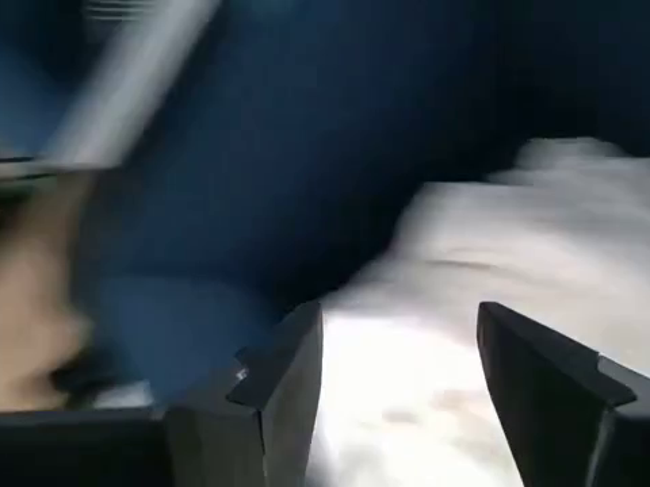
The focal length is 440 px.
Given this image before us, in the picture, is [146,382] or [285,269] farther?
[285,269]

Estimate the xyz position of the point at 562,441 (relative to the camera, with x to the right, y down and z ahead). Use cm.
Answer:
(3.8, 3.2, 6.6)

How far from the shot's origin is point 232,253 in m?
0.284

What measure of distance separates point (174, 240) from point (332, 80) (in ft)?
0.404

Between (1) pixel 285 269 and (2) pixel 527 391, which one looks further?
(1) pixel 285 269

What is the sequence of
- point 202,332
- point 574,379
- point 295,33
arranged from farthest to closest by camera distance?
point 202,332, point 295,33, point 574,379

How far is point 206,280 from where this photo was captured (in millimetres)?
285

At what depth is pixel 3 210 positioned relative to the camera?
2.182 ft

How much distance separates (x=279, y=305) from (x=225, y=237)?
0.072m

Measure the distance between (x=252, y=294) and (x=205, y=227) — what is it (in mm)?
68

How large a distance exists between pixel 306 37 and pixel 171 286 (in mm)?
158

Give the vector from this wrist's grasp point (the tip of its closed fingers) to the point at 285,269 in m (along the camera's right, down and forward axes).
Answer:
(-0.050, 0.000, 0.216)

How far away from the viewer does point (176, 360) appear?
24.1 centimetres

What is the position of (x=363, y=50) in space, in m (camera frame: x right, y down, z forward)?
(0.021, -0.101, 0.229)

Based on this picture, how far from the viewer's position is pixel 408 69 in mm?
252

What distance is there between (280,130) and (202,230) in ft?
0.240

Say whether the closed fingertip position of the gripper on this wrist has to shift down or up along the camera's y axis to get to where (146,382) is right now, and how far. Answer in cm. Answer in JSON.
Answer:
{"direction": "down", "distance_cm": 5.0}

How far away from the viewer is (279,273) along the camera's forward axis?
12.75 inches

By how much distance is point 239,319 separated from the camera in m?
0.287

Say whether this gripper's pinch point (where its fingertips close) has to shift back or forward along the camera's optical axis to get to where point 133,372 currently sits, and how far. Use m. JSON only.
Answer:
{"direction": "forward", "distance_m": 0.118}

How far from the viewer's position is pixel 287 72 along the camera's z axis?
0.723ft

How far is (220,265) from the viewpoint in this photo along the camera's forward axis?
285 mm

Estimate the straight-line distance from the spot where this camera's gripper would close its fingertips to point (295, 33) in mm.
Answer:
156

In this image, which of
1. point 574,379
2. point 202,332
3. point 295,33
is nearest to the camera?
point 574,379

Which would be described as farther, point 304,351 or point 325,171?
point 325,171

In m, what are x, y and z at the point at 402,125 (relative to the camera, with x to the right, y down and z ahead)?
(0.051, -0.077, 0.281)
